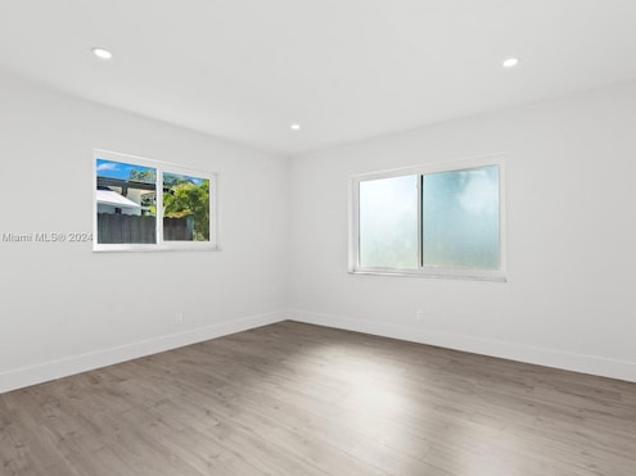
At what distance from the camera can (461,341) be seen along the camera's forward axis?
3.85m

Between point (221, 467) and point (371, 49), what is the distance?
9.45 feet

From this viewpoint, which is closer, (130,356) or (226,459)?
(226,459)

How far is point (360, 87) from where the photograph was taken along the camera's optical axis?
3200 millimetres

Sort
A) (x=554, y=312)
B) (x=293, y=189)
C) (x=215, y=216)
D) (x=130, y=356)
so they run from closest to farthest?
(x=554, y=312)
(x=130, y=356)
(x=215, y=216)
(x=293, y=189)

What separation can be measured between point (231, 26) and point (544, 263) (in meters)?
3.42

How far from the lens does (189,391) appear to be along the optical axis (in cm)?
299

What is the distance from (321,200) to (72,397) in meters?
3.64

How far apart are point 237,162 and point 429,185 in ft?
8.73

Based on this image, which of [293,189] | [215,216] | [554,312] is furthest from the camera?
[293,189]

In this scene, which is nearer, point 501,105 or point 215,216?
point 501,105

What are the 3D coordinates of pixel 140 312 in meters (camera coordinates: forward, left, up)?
(3.98, 1.94, -0.82)

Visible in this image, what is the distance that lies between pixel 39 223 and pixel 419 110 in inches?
151

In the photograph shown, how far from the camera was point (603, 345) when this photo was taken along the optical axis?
3.02 metres

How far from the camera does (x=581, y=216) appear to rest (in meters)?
3.13

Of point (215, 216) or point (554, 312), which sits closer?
point (554, 312)

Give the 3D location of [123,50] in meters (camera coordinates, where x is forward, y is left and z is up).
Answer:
(2.66, 1.41, 1.38)

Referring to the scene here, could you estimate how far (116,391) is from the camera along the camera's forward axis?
3.02 meters

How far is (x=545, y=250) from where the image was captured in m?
3.33

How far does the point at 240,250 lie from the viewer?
502 cm

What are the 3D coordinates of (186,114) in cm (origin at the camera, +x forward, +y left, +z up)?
(392, 142, 135)

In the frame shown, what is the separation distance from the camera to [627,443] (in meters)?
2.00

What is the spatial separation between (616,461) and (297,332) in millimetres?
3550
